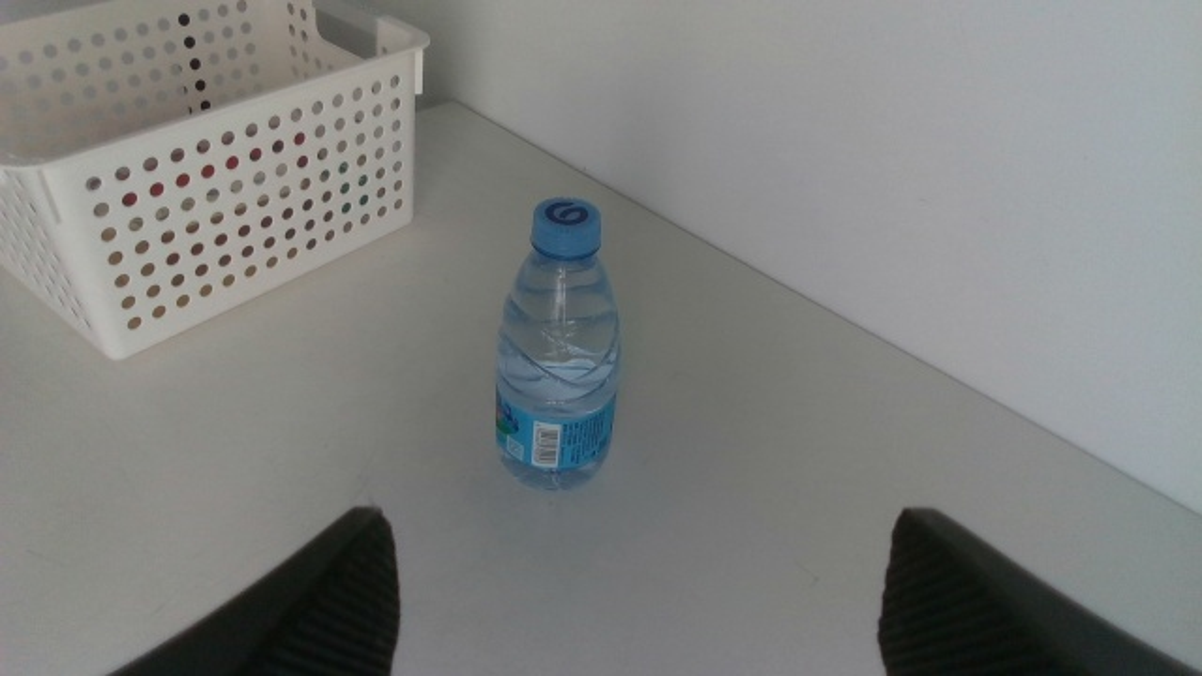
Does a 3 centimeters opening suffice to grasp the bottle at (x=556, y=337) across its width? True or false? False.
